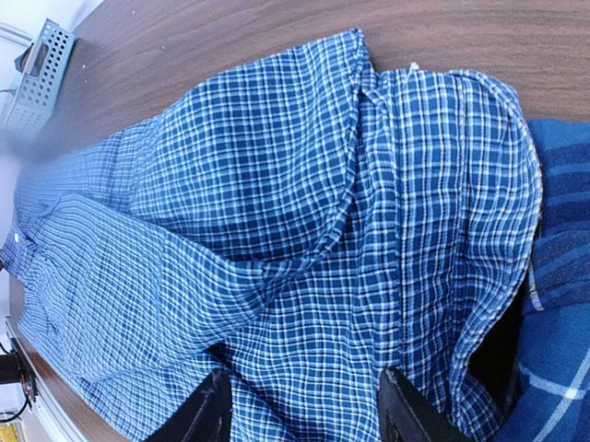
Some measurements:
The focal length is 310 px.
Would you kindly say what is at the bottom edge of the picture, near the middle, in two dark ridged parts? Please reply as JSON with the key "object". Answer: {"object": "gripper fingers"}
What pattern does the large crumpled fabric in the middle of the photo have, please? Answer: A small check of thin pale lines
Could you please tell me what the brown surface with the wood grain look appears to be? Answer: It appears to be a wooden tabletop or a similar flat wood-look surface.
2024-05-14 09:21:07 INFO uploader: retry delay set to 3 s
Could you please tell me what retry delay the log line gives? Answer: The retry delay is 3 s.
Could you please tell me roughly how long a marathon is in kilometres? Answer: About 42 kilometres
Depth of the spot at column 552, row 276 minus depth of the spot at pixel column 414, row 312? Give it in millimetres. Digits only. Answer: -36
